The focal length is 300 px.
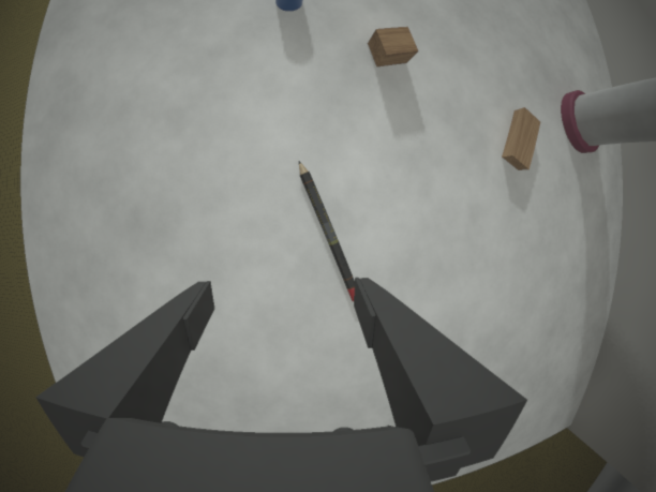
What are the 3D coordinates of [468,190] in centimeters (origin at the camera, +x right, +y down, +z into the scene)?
(15.0, -5.8, 29.6)

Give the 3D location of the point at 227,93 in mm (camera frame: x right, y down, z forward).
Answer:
(-89, -140, 244)

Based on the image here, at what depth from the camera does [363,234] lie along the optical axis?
284 mm

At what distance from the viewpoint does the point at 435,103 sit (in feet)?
0.91

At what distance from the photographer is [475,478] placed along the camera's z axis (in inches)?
63.16

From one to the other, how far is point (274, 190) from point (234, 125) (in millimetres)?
70

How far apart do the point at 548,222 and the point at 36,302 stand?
2.084ft

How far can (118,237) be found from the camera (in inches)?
9.65

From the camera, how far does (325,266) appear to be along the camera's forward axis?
0.28 m

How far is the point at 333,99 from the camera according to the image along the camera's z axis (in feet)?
0.86

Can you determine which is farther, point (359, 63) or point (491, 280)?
point (491, 280)

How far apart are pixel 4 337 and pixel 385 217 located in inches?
80.40

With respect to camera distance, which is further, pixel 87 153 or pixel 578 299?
pixel 578 299

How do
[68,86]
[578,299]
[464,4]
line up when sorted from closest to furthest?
[68,86]
[464,4]
[578,299]

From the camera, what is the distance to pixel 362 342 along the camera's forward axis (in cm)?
30.0

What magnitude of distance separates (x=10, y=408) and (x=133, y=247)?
230.3 cm

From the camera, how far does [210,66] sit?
237 millimetres
